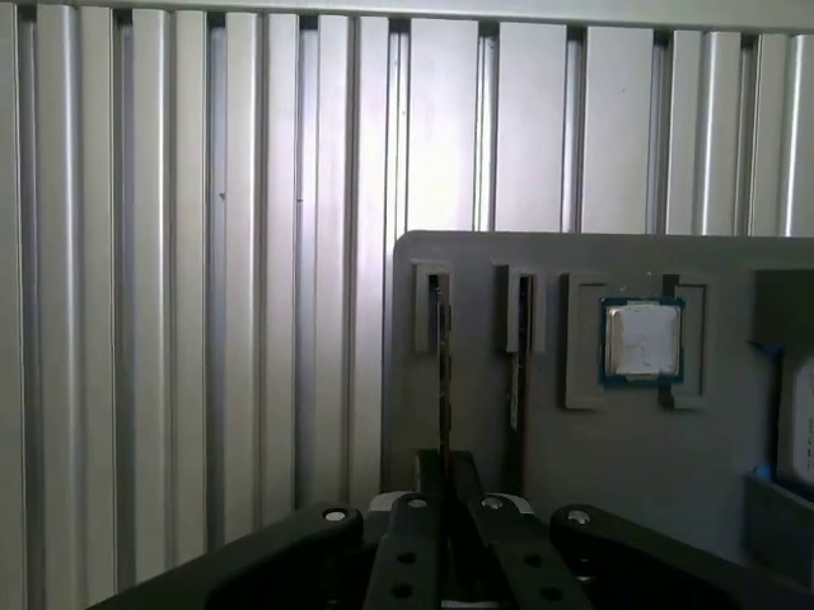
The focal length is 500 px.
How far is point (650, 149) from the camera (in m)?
0.224
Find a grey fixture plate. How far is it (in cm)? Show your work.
Position in the image: (663, 458)
Endpoints: (387, 321), (769, 399)
Apparent size = sqrt((769 - 387)**2 + (399 - 321)**2) = 390 px
Real size ~ 17.4 cm
Distance = focal length * real size / apparent size = 500 * 17.4 / 390 = 22.3 cm
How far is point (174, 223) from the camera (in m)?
0.218
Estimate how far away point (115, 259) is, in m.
0.217
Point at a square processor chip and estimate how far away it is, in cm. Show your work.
Position in the image: (642, 350)
Endpoints: (642, 299), (642, 384)
Apparent size = 384 - 299 = 85 px
Real size ~ 3.6 cm
Distance = focal length * real size / apparent size = 500 * 3.6 / 85 = 21.2 cm
